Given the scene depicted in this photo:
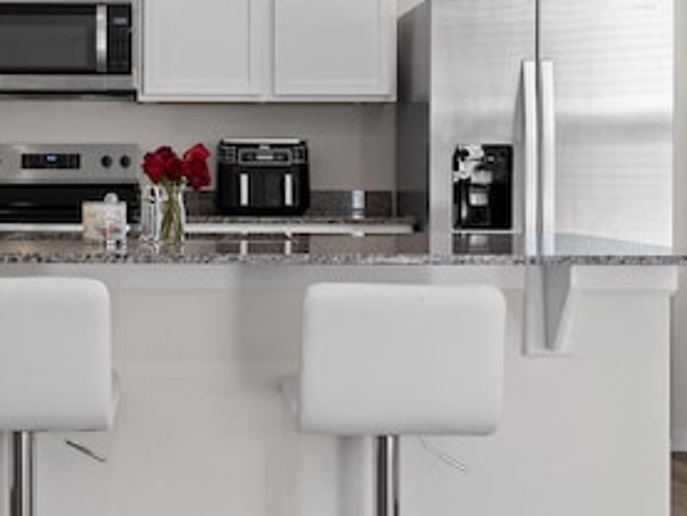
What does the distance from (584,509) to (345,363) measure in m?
0.83

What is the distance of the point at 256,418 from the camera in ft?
8.99

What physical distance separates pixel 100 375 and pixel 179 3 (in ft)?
9.57

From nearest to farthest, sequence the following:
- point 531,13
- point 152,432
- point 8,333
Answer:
1. point 8,333
2. point 152,432
3. point 531,13

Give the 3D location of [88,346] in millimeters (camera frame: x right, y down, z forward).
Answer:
(-479, 166, 2242)

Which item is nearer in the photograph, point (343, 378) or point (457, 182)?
point (343, 378)

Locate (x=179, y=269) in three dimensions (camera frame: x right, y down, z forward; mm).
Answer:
(-366, 25, 2683)

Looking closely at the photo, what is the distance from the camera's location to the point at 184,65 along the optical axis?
4.91 m

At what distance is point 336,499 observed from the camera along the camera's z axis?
2.76 meters

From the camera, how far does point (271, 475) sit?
275 centimetres

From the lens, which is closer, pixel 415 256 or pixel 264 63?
pixel 415 256

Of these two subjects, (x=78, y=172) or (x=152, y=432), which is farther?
(x=78, y=172)

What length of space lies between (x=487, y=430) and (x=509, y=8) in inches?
97.0

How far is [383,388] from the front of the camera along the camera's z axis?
2.32m

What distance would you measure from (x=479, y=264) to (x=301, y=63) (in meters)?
2.62

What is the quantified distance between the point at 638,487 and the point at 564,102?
2.03 m

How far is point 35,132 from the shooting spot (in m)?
5.18

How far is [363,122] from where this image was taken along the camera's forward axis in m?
5.35

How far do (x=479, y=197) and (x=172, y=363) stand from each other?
2.12 metres

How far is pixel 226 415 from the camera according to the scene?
8.97 feet

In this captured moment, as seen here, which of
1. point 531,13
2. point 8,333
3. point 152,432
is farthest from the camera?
point 531,13

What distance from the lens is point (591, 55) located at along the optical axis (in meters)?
4.55

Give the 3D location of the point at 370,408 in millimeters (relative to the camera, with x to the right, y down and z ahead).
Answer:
(49, 283, 2331)
